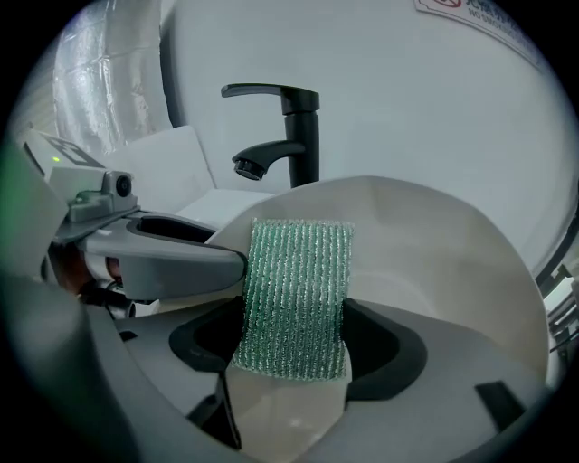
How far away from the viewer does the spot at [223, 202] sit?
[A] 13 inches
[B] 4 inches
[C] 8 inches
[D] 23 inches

A

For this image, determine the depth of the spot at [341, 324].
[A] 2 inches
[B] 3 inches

B

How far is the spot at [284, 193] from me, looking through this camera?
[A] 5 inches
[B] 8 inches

A

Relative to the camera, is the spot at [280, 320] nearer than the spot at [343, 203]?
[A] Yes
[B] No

A

